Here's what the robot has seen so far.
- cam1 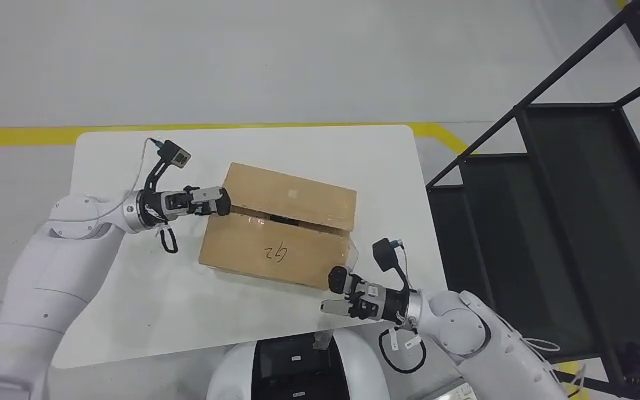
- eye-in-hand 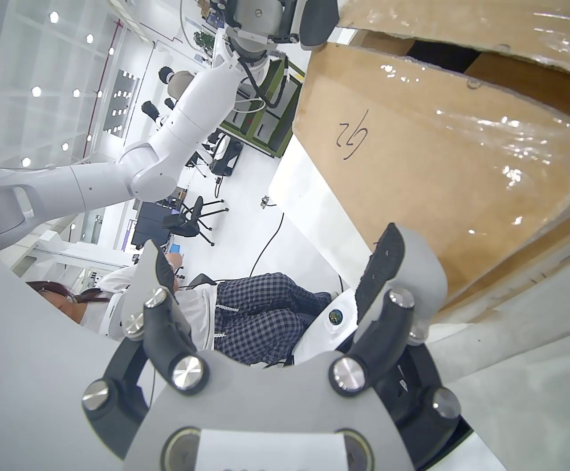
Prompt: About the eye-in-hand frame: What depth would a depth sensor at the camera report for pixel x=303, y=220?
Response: 0.52 m.

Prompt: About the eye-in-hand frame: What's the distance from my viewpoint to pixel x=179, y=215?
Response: 3.17 m.

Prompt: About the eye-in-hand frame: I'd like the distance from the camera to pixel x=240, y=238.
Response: 2.42 m.

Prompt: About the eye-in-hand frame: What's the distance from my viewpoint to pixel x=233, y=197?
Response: 3.02 m.

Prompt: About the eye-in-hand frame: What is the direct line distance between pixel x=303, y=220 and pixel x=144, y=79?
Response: 6.84 m.

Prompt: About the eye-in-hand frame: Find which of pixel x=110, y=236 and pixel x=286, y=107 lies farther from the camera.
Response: Pixel x=110, y=236.

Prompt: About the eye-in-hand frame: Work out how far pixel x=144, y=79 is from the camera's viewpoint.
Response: 5.14 m.

